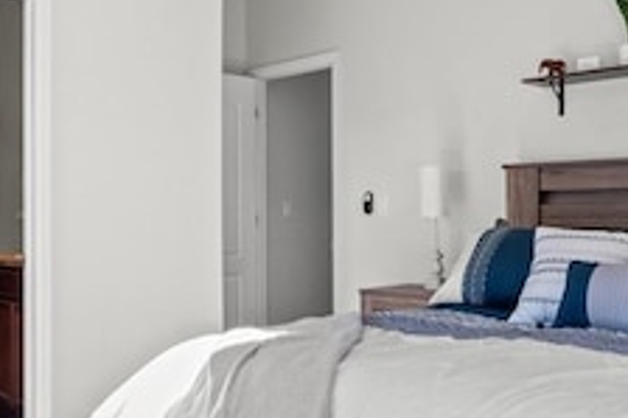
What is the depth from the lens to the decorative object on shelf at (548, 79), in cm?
404.7
